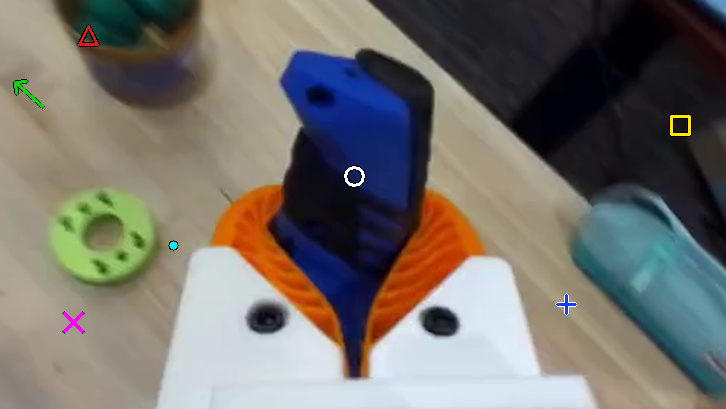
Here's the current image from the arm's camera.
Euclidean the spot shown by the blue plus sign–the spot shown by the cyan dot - 0.431 meters.
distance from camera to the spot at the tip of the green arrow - 0.533 meters.
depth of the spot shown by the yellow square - 2.233 meters.
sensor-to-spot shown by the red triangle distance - 0.487 meters.
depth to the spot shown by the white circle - 0.171 meters.
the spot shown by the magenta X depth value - 0.470 meters.
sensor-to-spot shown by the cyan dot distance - 0.518 meters.
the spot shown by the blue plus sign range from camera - 0.613 meters.
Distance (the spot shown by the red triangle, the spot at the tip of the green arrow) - 0.116 meters.
